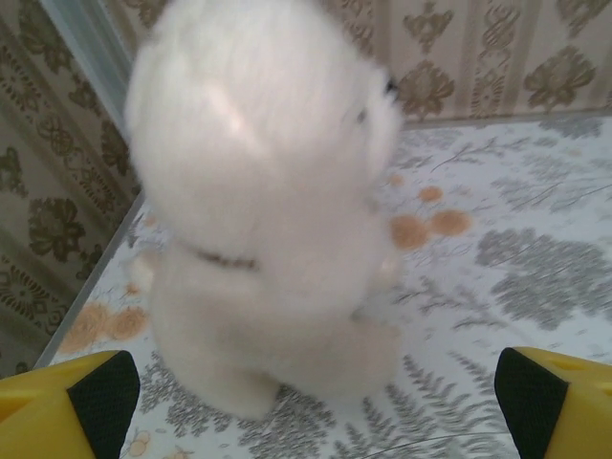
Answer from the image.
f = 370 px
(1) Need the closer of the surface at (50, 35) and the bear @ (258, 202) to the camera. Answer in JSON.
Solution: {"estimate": "bear @ (258, 202)"}
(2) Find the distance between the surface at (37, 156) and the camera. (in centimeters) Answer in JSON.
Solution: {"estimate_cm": 35.6}
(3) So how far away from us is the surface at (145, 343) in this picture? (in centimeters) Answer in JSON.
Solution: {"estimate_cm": 28.9}
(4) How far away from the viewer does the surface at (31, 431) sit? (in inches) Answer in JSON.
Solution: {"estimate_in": 2.4}
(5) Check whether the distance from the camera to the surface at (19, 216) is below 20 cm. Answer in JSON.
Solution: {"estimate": false}
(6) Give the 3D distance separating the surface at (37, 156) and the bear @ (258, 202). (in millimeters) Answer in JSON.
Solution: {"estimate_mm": 343}
